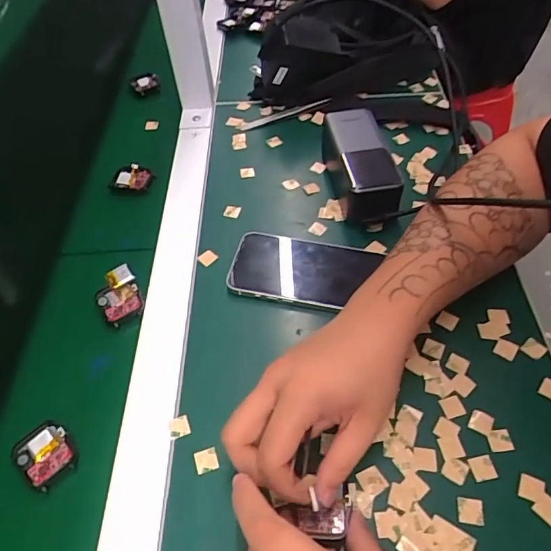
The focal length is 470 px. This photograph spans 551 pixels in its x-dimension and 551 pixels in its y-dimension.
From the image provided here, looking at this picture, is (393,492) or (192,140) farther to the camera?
(192,140)

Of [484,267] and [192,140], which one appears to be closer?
[484,267]

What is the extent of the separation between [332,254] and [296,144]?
192mm

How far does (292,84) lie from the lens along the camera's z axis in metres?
0.584

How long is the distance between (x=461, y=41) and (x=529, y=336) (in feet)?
2.854

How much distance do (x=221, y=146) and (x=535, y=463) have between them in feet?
1.481

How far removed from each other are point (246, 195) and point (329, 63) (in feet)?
0.678

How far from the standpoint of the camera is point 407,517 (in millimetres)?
311

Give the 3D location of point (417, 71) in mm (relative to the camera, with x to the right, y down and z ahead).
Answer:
(192, -275, 634)

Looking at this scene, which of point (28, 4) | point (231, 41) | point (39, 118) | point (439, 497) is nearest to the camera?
point (439, 497)

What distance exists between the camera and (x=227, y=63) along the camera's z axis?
78.9 centimetres

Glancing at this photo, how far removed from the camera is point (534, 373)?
1.222ft

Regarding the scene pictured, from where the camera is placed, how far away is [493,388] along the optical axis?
0.366m

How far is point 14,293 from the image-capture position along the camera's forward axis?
0.959m

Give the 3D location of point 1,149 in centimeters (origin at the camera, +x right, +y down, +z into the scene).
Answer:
(-75.7, -34.9, 130.4)

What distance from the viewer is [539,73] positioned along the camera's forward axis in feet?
5.701

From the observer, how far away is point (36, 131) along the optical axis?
4.338ft

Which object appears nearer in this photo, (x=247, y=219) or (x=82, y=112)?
(x=247, y=219)

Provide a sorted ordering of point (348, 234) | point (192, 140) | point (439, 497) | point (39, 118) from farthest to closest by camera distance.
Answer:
point (39, 118) > point (192, 140) > point (348, 234) > point (439, 497)

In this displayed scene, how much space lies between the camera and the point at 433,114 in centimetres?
58.5

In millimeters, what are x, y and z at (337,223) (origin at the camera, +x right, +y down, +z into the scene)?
(63, -54, 482)

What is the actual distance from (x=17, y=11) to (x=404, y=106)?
3.290 feet

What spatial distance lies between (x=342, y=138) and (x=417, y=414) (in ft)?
1.006
